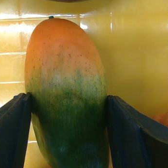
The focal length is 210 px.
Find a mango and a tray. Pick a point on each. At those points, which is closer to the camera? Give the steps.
Mango: at (65, 68), depth ≈ 12.6 cm
Tray: at (159, 53), depth ≈ 17.7 cm
Compare the depths: 12.6 < 17.7
Closer: mango
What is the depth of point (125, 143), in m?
0.10
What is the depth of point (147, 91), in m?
0.18
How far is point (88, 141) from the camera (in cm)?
13.0
